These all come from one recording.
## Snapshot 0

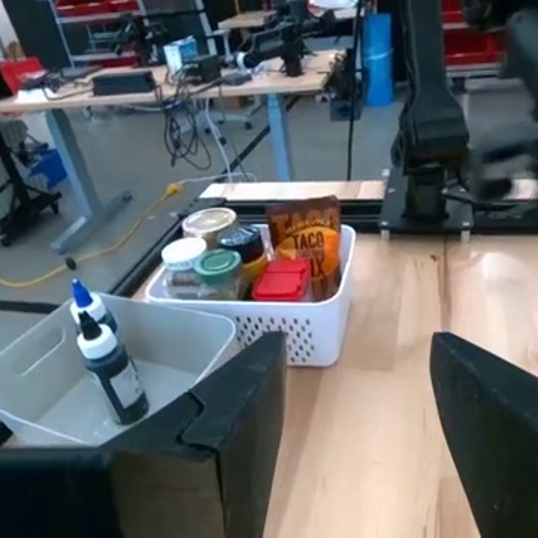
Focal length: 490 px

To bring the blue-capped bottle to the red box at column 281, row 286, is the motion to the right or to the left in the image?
Right
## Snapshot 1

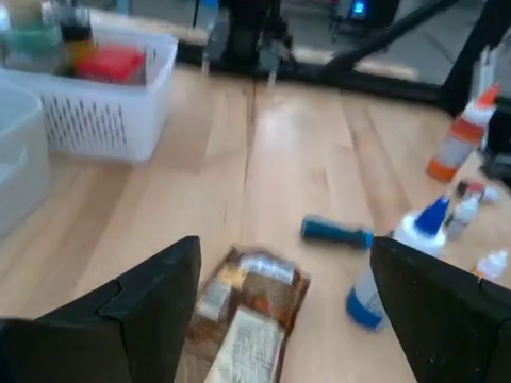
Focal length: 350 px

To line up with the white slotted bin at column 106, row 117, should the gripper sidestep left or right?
Left
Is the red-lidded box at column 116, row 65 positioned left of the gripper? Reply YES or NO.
YES
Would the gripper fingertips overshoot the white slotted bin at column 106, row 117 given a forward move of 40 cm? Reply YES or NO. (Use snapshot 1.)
YES
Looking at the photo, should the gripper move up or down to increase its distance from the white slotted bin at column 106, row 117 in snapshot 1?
Down
